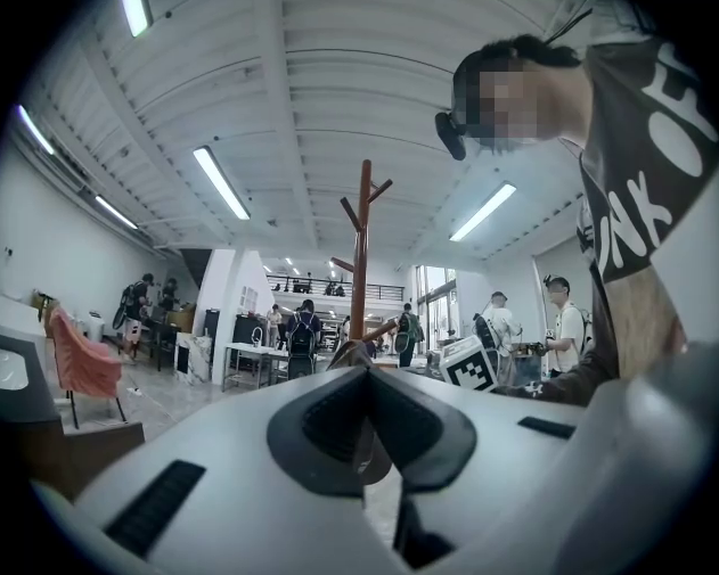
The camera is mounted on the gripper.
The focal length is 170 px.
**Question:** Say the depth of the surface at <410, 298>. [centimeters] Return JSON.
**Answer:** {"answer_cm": 477}

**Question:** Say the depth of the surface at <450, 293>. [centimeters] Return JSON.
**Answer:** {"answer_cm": 451}

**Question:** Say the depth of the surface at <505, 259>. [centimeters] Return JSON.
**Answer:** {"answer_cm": 301}

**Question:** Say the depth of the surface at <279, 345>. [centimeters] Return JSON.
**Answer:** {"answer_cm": 297}

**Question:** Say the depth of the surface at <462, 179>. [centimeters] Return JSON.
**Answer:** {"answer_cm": 167}

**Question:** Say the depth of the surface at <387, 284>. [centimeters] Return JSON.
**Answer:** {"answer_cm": 484}

